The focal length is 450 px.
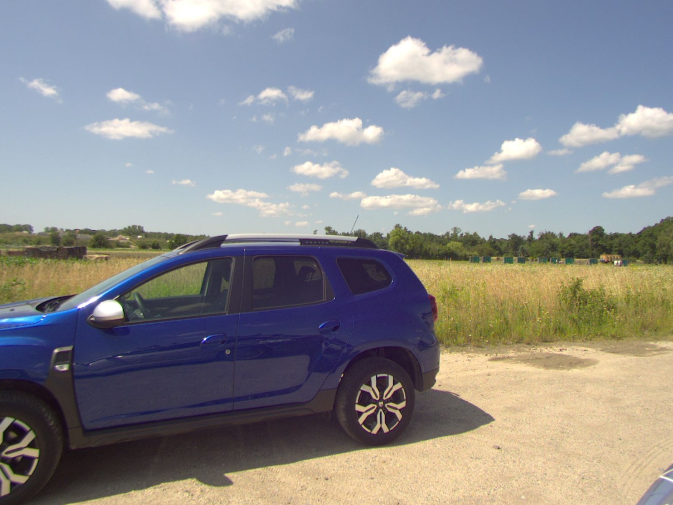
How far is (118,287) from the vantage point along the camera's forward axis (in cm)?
303

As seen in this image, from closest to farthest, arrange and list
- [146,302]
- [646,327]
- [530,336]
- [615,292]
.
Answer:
[146,302]
[530,336]
[646,327]
[615,292]

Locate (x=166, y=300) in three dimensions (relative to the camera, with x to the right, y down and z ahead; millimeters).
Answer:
(-1709, 466, 4410)

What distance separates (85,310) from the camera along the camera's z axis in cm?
289

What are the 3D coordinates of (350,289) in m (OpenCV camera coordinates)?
(0.10, 0.29, 3.71)

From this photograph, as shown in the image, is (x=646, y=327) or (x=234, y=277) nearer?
(x=234, y=277)

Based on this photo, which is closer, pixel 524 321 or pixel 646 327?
pixel 524 321

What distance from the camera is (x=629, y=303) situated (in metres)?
11.6

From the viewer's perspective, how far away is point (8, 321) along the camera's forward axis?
2681 millimetres

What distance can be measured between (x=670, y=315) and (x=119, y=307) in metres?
12.2

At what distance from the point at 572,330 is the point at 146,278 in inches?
340

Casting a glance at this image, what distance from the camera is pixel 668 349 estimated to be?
27.1 ft

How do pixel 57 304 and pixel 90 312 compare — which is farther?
pixel 57 304

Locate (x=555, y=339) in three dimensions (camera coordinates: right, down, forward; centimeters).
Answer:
(415, 160, 882)

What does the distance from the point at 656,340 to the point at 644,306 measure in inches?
104

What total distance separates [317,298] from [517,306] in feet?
25.0

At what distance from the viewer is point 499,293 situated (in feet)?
33.3

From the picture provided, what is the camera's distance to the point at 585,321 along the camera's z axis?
967cm

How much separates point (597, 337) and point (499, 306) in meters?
2.03

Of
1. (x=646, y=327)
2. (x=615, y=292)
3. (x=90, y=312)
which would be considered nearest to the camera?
(x=90, y=312)

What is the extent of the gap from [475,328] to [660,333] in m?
4.26

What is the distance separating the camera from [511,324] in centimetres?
897

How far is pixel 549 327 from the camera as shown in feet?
30.5
